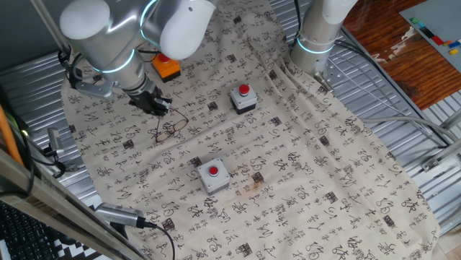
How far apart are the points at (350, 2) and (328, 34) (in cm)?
11.8
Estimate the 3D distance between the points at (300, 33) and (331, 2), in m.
0.192
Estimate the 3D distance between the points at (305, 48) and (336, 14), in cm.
16.7
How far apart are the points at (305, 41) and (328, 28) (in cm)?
9.7
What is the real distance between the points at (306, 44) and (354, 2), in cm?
19.3
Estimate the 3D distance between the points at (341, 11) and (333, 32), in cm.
8.6
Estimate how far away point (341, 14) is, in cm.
94.6
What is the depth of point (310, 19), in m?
0.995
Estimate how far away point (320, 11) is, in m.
0.942
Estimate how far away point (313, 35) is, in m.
1.020
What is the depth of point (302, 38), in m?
1.066
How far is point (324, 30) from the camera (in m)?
0.993
